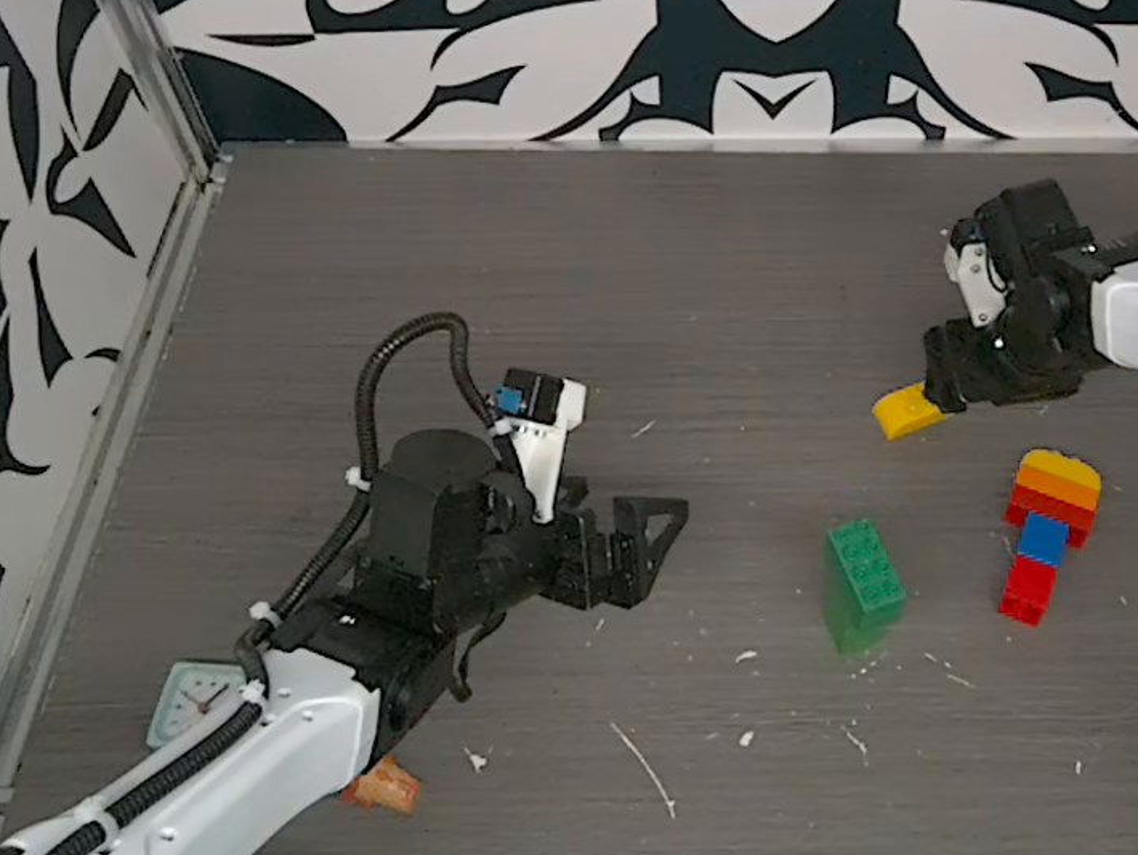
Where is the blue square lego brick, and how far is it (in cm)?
(1036, 542), 96.3 cm
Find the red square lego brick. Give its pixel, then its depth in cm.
(1026, 595), 90.6 cm
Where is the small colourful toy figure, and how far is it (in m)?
(387, 783), 0.823 m
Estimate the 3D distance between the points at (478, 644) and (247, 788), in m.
0.256
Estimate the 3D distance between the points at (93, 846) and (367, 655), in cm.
17.4
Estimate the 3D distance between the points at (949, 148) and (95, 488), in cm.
87.1
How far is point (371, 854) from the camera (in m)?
0.825
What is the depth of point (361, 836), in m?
0.826
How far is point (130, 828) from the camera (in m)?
0.474
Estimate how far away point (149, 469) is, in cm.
102.9
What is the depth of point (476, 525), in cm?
68.0
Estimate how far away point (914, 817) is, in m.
0.837
